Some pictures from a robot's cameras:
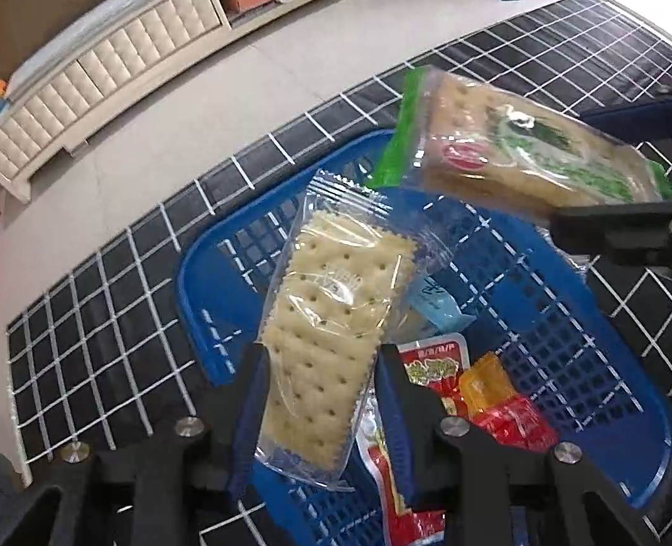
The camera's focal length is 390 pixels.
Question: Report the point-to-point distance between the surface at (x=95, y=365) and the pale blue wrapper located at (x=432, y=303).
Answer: 13.3 in

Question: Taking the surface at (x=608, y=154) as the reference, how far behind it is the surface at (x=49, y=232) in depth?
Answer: 38.7 in

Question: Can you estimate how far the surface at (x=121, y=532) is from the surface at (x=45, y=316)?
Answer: 11.1 in

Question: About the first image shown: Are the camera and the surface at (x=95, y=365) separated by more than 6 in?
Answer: yes

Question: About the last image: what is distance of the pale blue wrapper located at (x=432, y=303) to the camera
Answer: 10.7 in

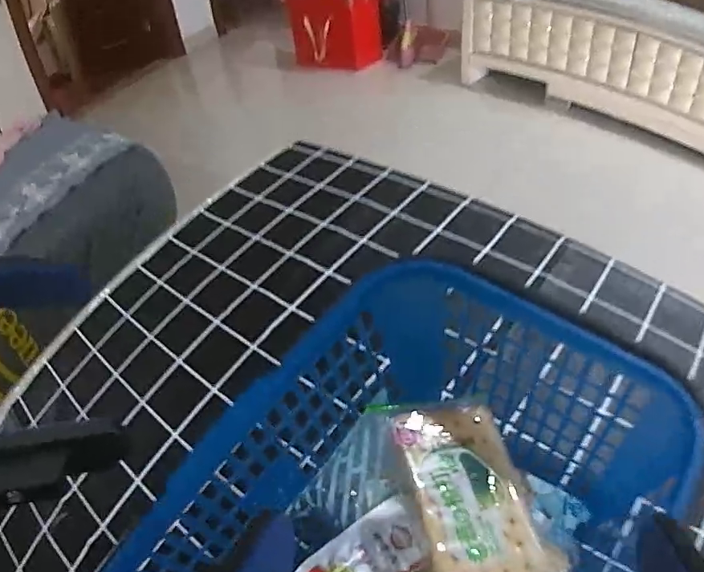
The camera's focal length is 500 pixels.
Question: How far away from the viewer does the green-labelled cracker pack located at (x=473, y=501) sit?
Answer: 8.3 in

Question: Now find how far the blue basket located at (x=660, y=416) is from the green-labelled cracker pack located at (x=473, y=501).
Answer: 3.8 in

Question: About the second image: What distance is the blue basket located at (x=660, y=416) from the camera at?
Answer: 6.9 in

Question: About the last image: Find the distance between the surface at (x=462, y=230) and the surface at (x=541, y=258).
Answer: 3.1 in

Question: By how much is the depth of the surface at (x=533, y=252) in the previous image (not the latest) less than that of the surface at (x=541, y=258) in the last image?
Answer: 9.1 in

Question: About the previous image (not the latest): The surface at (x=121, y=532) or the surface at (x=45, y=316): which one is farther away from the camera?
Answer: the surface at (x=45, y=316)

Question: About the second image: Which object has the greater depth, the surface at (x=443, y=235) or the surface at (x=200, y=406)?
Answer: the surface at (x=443, y=235)

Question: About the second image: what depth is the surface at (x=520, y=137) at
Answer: 53.1 in

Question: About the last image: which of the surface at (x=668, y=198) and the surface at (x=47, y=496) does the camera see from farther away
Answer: the surface at (x=668, y=198)

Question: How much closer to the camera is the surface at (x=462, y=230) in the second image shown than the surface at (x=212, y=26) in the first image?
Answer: 30.3 in

